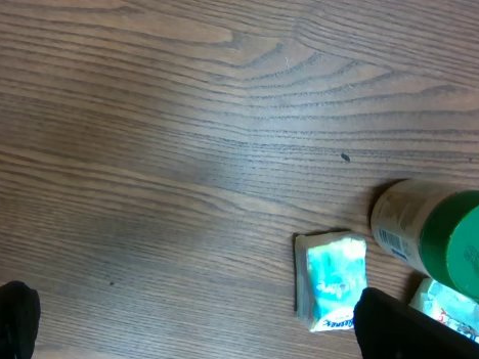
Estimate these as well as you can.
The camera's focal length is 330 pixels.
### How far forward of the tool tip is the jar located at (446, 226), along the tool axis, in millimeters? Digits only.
97

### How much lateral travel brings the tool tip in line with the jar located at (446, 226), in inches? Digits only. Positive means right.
6

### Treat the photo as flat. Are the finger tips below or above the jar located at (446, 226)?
below

